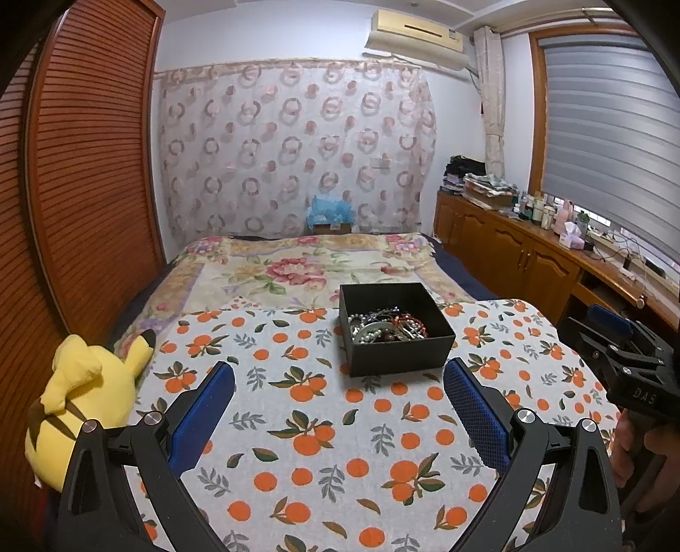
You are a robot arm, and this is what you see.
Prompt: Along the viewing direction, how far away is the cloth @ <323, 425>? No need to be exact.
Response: about 25 centimeters

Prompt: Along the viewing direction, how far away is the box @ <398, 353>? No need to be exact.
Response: about 29 centimeters

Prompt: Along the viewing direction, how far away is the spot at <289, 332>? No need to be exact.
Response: about 37 centimeters

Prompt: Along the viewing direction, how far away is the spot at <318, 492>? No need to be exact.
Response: about 18 centimeters

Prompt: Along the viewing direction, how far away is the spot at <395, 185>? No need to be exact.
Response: about 206 centimeters

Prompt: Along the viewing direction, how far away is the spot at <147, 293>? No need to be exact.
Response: about 83 centimeters

